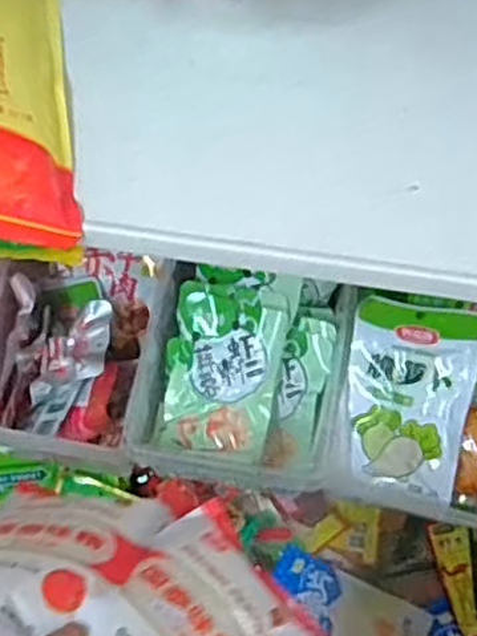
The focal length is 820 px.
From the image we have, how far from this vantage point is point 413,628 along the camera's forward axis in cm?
117.7

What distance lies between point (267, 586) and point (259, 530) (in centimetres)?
76.0

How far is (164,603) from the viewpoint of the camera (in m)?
0.454

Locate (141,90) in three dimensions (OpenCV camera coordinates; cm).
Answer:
(-5.8, -13.4, 49.7)

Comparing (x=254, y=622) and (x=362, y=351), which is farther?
(x=362, y=351)

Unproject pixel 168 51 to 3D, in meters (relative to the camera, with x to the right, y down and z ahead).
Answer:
(-0.044, -0.162, 0.511)

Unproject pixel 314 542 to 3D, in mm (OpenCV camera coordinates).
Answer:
(119, 356, 1265)

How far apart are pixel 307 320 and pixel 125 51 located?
0.849 feet

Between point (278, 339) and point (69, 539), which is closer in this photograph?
point (69, 539)

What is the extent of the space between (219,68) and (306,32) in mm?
61

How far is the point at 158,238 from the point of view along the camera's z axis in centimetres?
44.5

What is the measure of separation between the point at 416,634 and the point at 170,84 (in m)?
0.953

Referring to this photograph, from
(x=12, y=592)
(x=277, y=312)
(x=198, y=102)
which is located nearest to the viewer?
(x=12, y=592)

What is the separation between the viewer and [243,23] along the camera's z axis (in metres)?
0.529

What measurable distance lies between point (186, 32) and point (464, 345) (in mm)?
301

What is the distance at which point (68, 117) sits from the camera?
47.5 centimetres

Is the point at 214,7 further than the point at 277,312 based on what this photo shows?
No

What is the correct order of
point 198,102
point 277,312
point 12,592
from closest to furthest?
point 12,592, point 198,102, point 277,312

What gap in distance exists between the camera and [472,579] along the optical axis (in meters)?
1.213

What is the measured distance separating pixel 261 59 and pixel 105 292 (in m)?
0.259

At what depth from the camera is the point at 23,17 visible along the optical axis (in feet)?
1.623

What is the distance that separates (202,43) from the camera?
519mm

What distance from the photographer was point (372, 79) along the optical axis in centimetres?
52.0
